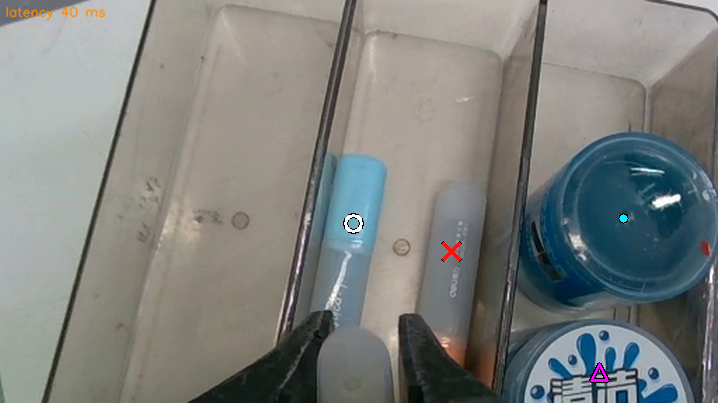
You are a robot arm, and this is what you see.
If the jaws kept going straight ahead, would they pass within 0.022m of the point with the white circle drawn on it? No
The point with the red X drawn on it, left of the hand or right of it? To grasp the point with the red X drawn on it, the jaws have to slide right.
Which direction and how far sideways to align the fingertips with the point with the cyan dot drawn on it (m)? Measured left/right from the fingertips, the point with the cyan dot drawn on it sits 0.092m right.
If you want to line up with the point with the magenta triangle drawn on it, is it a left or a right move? The point with the magenta triangle drawn on it is positioned to the gripper's right.
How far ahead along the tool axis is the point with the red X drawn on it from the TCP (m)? Counting only the direction the gripper points, the point with the red X drawn on it is ahead of the jaw tips by 0.083m.
